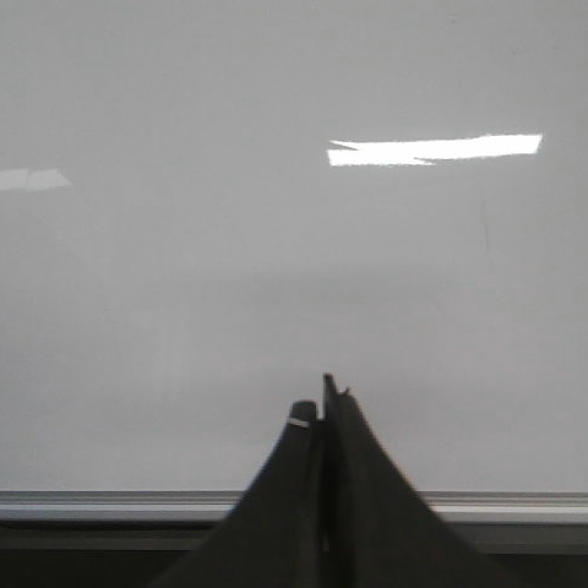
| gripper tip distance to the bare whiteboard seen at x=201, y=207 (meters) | 0.250 |
